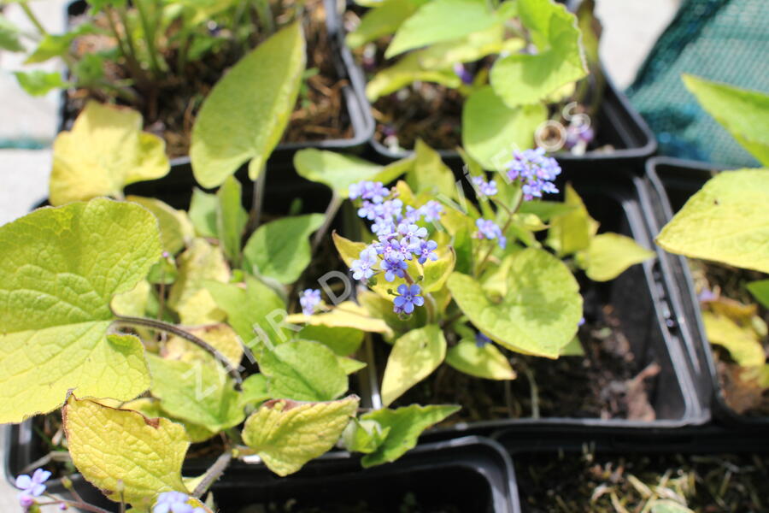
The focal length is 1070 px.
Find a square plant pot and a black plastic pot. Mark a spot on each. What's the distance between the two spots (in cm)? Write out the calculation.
Square plant pot: at (597, 371), depth ~ 33.3 cm
Black plastic pot: at (630, 311), depth ~ 34.4 cm
Offset across the image ~ 2.2 cm
Depth offset = 34.4 - 33.3 = 1.1 cm
Straight-line distance = sqrt(offset across the image**2 + depth offset**2) = sqrt(2.2**2 + 1.1**2) = 2.5 cm
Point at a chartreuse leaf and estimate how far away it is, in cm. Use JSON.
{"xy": [248, 109], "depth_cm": 30.9}
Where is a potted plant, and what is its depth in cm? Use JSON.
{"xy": [509, 296], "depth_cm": 27.9}
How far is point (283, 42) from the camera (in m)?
0.31
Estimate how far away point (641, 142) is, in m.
0.35
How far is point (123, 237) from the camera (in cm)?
26.2
